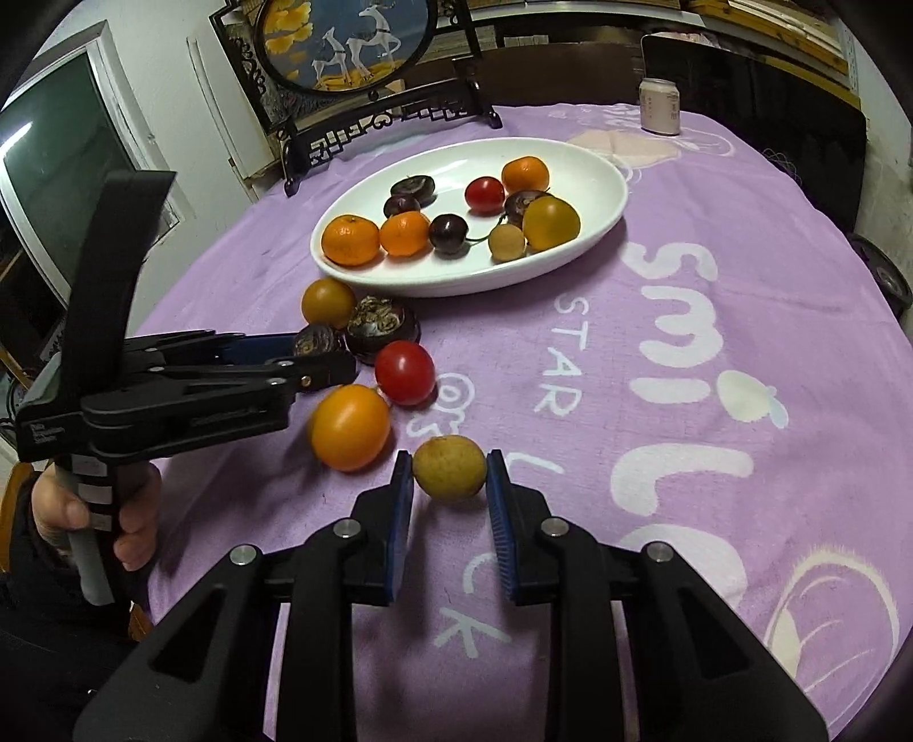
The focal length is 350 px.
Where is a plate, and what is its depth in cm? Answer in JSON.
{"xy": [605, 223], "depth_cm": 17.8}
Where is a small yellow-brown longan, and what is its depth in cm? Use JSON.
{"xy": [450, 467], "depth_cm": 10.6}
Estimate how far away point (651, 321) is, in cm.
16.9
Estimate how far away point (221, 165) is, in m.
1.032
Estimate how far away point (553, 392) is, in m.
0.159
